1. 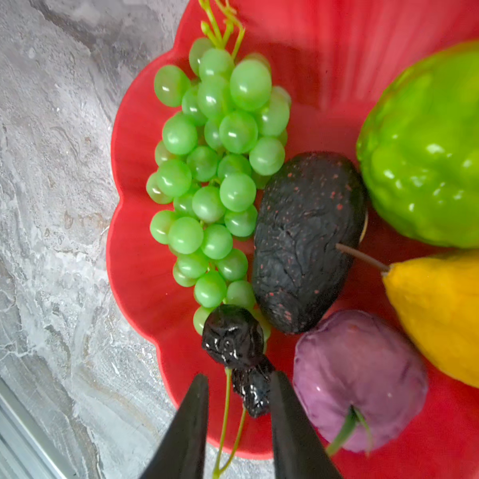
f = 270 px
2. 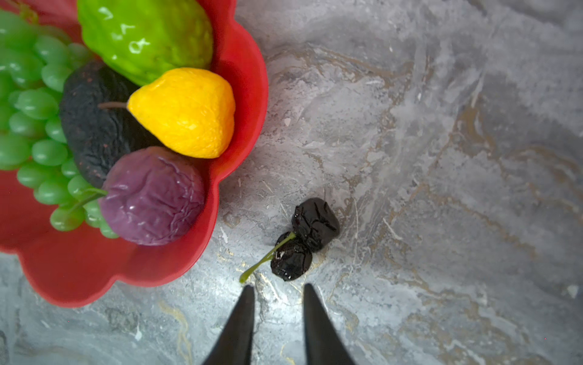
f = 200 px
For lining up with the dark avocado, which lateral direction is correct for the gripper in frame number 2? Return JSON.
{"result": "left"}
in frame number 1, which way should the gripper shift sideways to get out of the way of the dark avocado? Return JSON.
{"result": "left"}
